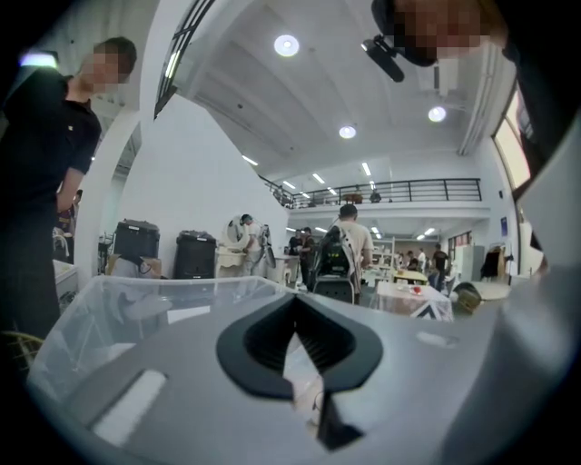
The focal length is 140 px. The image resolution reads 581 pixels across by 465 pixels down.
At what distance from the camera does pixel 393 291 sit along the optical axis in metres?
1.13

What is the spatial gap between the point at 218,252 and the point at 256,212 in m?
1.56

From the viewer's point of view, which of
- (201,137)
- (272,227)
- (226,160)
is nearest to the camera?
(201,137)

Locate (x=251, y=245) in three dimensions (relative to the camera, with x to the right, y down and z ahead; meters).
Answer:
(-0.841, 0.376, 2.756)

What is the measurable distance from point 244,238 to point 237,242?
0.21 m

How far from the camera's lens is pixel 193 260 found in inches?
66.68

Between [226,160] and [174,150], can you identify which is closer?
[174,150]

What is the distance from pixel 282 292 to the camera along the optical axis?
1.713 feet

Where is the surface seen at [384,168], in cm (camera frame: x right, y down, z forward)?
(529.2, -337.5, 660.1)

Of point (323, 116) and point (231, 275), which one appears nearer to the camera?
point (231, 275)

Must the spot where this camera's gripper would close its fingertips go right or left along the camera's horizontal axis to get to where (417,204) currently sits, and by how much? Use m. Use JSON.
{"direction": "right", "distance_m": 3.975}

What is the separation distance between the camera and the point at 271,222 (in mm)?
4019

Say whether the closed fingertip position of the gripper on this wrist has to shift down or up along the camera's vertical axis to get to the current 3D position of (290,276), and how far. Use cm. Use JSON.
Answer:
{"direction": "down", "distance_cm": 141.1}

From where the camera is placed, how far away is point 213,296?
44.8 centimetres

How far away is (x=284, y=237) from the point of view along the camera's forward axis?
447.2 centimetres

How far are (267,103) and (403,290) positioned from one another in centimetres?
698.4

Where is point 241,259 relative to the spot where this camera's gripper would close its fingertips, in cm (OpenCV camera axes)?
(-106.3, 62.2, 266.2)

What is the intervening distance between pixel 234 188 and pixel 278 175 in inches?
254.03

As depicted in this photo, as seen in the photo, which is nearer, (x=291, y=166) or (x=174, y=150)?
(x=174, y=150)

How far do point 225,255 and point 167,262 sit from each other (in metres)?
1.06

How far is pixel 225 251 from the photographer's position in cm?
272.1

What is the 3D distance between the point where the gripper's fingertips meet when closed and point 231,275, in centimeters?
298.7

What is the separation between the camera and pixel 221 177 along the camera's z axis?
8.857 ft

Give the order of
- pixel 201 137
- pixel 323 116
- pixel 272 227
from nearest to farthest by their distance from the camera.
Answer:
pixel 201 137 < pixel 272 227 < pixel 323 116

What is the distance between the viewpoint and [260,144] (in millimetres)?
6846

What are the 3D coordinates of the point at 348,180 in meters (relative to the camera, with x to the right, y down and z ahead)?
(3.766, -3.158, 8.507)

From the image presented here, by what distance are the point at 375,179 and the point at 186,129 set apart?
949.5 cm
